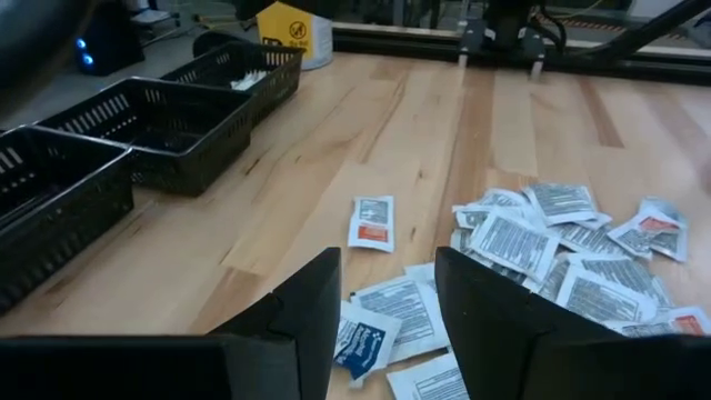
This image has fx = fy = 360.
[request] How far away does the spot at (64, 221) sit from the point where this was shot?
A. 431 mm
B. 228 mm
C. 63 mm
D. 120 mm
[reply] B.
[request] Tell me if the blue-print packet near (366, 345) is beyond 100 mm from the camera.
A. No
B. Yes
[reply] B.
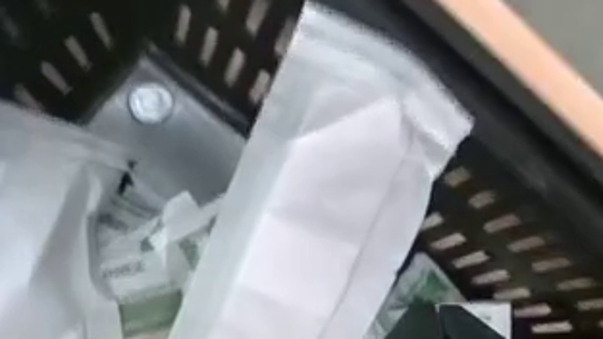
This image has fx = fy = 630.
[request] How far away does the spot at (116, 245) sit from the point where this was shot?
A. 85 mm
B. 138 mm
C. 52 mm
[reply] B.
[request] Tell me if the spot at (409, 318) is beyond 200 mm from the camera.
A. Yes
B. No
[reply] B.
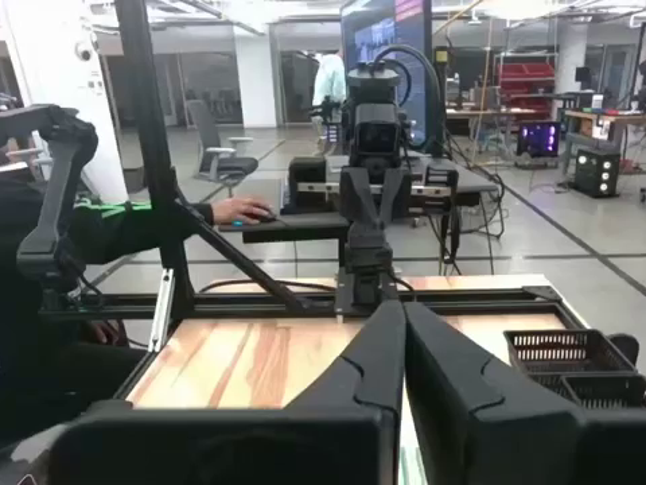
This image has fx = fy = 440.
[request] How far away does the spot at (213, 326) sit from the point where this was shot?
A. 811 mm
B. 491 mm
[reply] A.
[request] Tell me if the dark sleeve near (132, 221) is beyond 360 mm from the camera.
A. No
B. Yes
[reply] B.
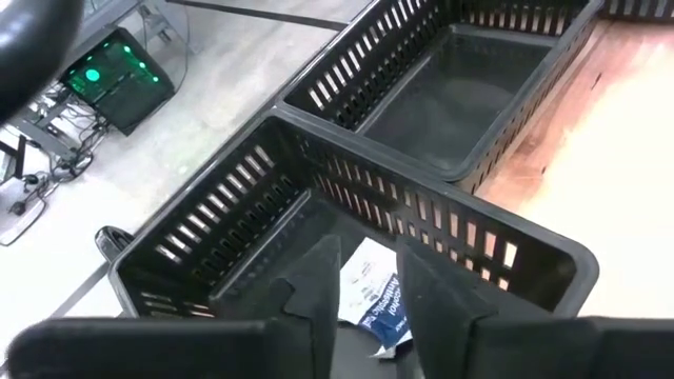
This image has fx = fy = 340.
[request] How far away does the white packet near (371, 295) sit from the point where this was shot?
A. 159 mm
B. 73 mm
[reply] A.
[request] Tell me if the black slotted basket near (212, 225) is beyond 300 mm from the camera.
A. No
B. Yes
[reply] A.
